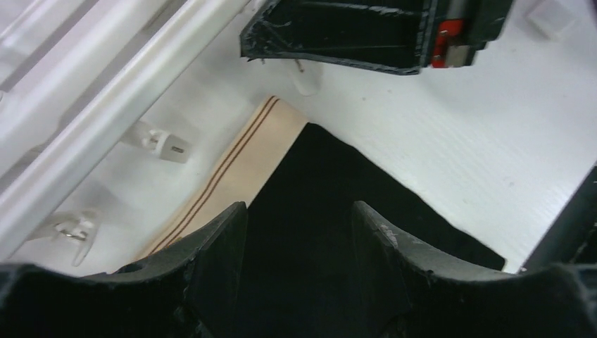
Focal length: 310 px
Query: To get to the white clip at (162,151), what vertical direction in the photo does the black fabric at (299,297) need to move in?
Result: up
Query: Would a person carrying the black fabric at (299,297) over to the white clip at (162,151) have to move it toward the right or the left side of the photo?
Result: left
